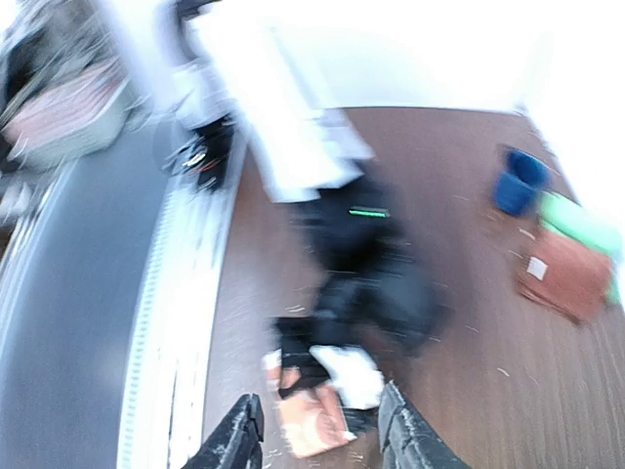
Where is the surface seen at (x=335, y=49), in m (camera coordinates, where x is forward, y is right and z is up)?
(0.655, 0.040, 0.404)

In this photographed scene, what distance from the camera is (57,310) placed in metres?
0.459

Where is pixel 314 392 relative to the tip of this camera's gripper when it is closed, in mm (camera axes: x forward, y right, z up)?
(265, -4, -132)

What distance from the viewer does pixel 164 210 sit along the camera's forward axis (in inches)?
22.30

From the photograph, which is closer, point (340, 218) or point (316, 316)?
point (340, 218)

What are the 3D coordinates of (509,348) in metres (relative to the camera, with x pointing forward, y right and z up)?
(0.396, 0.272, -0.164)

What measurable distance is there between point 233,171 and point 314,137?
40.1 centimetres

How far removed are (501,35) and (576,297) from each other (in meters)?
0.594

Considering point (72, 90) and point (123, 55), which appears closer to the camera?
point (123, 55)

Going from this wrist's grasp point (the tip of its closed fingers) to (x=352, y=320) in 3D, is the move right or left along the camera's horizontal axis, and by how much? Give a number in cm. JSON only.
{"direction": "right", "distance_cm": 3.3}

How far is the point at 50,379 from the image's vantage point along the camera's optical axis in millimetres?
387

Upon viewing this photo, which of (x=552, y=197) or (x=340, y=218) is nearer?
(x=340, y=218)

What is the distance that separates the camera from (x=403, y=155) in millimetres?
610

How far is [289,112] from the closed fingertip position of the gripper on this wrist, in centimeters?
20.6

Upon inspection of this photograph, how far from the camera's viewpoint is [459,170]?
58.4cm

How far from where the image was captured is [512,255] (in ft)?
1.566

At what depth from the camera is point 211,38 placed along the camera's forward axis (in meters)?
0.232

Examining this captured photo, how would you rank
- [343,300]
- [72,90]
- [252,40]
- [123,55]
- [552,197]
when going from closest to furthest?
[252,40] → [343,300] → [552,197] → [123,55] → [72,90]

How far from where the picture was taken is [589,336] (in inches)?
15.16

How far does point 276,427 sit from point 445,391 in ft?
0.726

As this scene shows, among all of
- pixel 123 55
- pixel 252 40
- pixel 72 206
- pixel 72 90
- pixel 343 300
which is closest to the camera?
pixel 252 40

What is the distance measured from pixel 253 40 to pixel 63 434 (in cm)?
58.5

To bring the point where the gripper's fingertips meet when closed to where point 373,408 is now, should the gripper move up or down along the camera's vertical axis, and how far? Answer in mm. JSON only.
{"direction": "down", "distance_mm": 116}

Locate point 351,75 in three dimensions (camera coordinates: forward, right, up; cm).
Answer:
(71.4, 7.9, 36.6)

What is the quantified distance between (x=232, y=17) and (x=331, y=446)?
0.439 meters

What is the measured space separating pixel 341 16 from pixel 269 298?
0.570 m

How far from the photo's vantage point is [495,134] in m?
0.641
